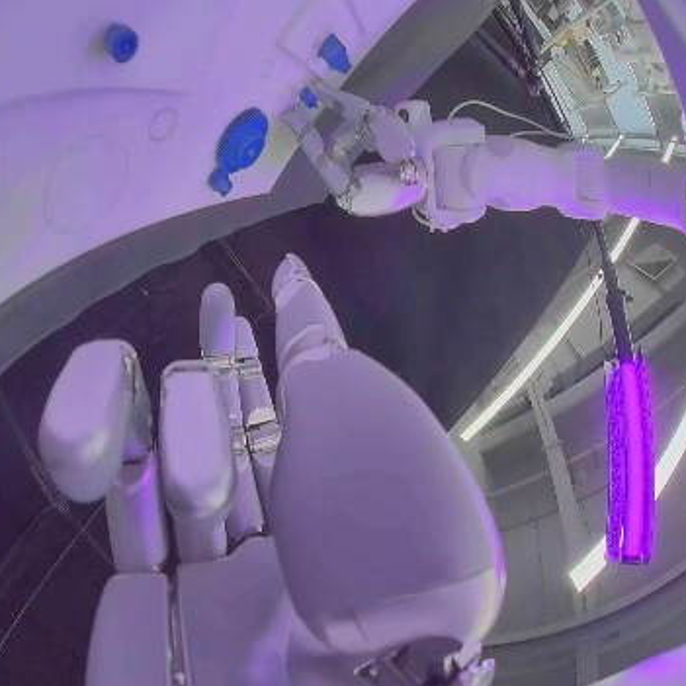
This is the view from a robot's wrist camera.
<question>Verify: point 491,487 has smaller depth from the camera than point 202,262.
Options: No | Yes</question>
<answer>No</answer>
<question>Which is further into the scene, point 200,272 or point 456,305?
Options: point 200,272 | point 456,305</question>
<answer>point 456,305</answer>
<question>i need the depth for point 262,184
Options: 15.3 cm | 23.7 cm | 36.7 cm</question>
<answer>36.7 cm</answer>
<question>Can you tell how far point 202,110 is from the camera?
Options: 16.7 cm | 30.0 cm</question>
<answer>16.7 cm</answer>
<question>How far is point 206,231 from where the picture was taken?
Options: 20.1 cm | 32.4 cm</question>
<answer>32.4 cm</answer>
